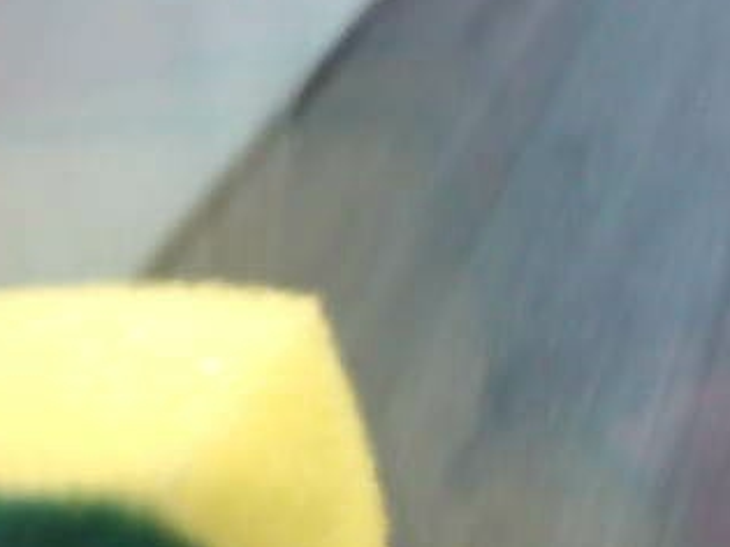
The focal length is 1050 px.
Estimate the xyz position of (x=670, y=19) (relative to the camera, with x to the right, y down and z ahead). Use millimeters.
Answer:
(522, -432, 1808)

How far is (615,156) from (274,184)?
498 mm

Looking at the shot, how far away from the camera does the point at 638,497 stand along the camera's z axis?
3.691ft

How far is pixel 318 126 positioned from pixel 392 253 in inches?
11.69

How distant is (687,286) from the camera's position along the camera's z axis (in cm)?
135.3

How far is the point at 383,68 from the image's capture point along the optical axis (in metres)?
1.700

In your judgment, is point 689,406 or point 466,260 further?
point 466,260

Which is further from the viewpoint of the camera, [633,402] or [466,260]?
[466,260]

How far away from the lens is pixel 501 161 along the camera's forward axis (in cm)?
153.6

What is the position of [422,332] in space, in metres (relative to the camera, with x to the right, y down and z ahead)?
(0.072, 0.073, 1.298)

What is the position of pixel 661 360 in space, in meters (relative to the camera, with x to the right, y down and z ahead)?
(0.359, 0.105, 1.263)

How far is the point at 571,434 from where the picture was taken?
1187 mm

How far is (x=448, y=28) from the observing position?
1.785 m

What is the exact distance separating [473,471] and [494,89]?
0.723 metres

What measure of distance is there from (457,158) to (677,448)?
559mm

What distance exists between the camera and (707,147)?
1.560m

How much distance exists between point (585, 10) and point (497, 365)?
0.828 m

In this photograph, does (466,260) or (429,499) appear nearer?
(429,499)

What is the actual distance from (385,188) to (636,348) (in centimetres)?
42.5

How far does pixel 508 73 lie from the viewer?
66.60 inches

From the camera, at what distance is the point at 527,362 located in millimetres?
1260
